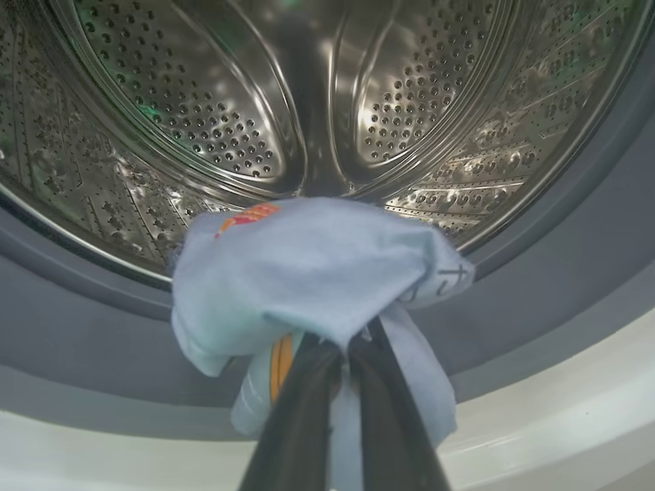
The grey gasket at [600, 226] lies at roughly 124 mm from the camera.
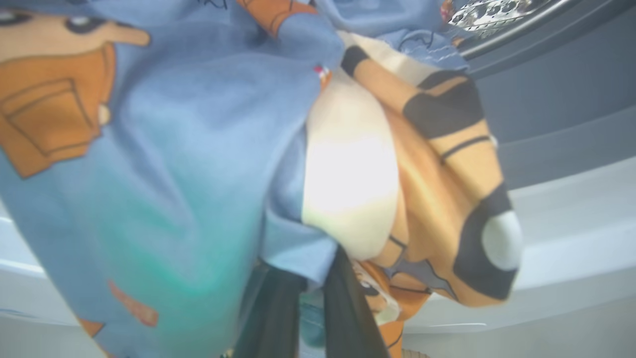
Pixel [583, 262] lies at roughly 130 mm from the camera.
